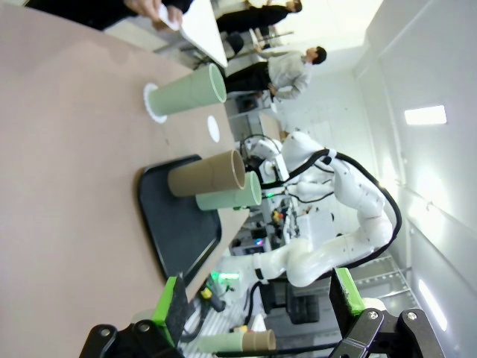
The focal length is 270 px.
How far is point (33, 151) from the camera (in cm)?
27.8
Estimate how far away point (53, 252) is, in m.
0.283
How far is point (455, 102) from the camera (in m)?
2.041
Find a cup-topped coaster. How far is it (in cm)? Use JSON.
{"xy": [147, 91], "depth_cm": 57.3}
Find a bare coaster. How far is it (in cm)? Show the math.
Position in the image: (214, 129)
Endpoints: (210, 116), (216, 142)
Size in pixels = sqrt((216 - 210)^2 + (142 - 116)^2) = 27 px
Real size ≈ 9.9 cm
Depth = focal length * real size / size in pixels = 270 * 9.9 / 27 = 99.0 cm
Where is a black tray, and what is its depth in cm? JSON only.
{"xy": [173, 227], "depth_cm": 57.7}
